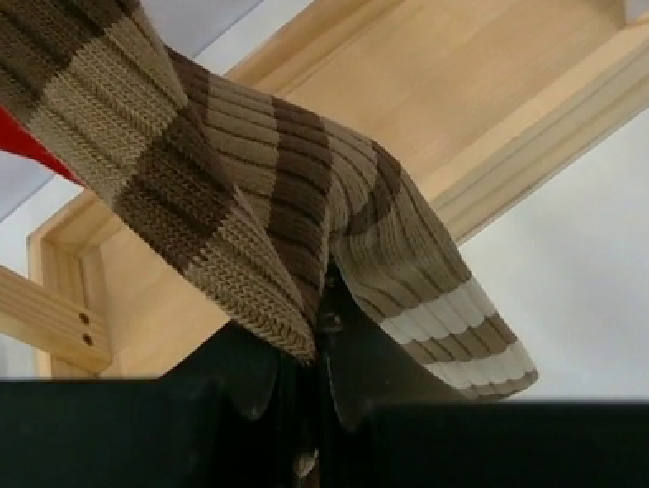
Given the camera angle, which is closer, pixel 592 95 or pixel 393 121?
pixel 592 95

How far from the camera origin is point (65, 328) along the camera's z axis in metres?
0.479

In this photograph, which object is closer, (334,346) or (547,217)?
(334,346)

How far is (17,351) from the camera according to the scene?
0.582 meters

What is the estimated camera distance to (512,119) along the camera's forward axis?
359 mm

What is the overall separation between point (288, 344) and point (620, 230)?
309mm

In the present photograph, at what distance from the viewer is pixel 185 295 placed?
19.55 inches

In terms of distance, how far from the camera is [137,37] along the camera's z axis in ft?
0.276

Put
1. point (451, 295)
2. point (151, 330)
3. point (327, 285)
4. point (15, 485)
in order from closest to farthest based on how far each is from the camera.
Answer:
point (15, 485)
point (327, 285)
point (451, 295)
point (151, 330)

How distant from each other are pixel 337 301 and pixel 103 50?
0.057m

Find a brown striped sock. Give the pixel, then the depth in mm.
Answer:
(194,153), 88 mm

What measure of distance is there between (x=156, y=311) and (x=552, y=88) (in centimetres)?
32.9

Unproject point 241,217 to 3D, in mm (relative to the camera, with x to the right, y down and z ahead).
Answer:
(-12, -4, 91)

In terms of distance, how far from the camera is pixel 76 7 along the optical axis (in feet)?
0.263

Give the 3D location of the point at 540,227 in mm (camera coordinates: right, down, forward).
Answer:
(125, -10, 379)

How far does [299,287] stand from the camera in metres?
0.103

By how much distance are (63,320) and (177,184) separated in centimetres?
43.8

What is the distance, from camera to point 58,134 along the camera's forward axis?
0.273ft
